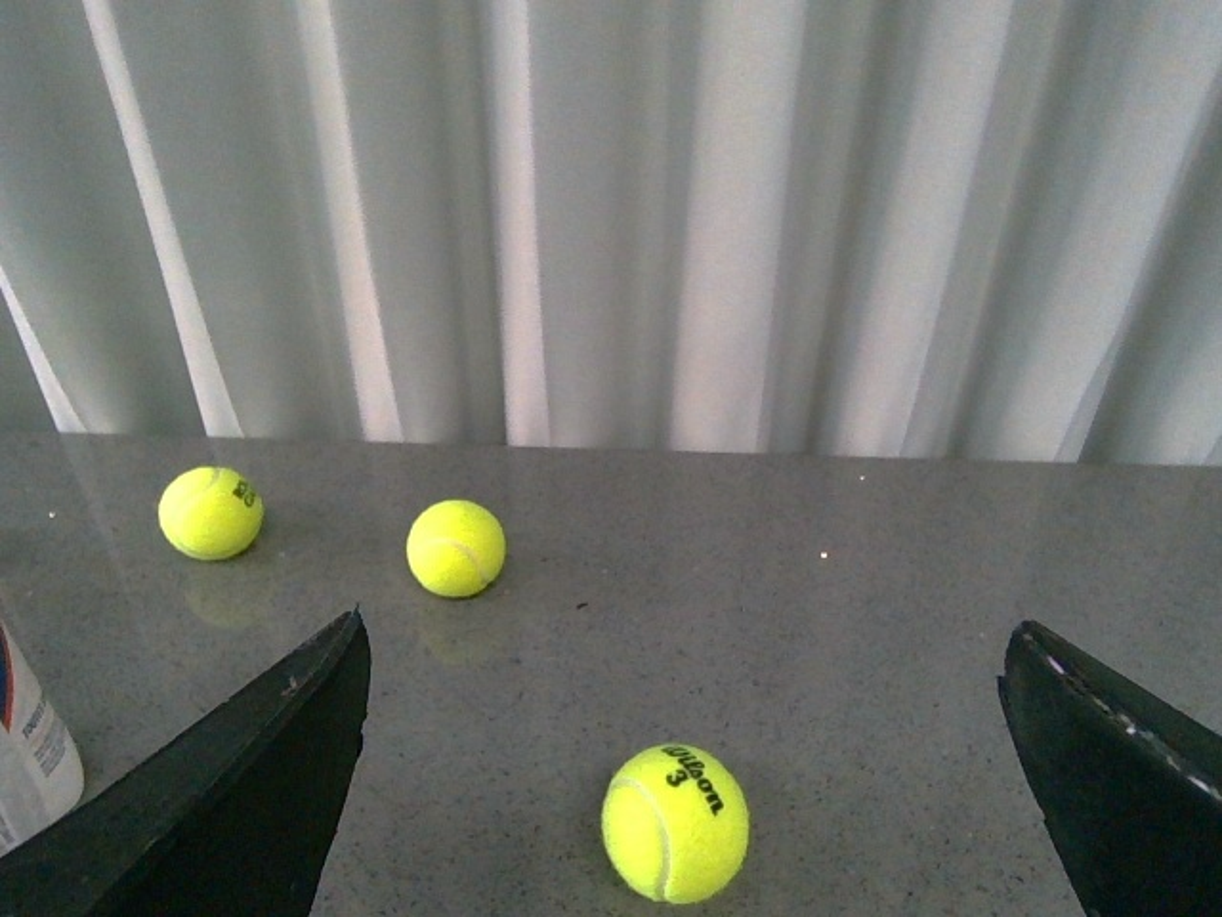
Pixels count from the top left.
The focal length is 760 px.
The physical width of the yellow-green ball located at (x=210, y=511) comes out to 7.0 cm.
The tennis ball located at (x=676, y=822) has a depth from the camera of 32.3 cm.
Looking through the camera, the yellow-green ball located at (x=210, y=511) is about 54.0 cm away.
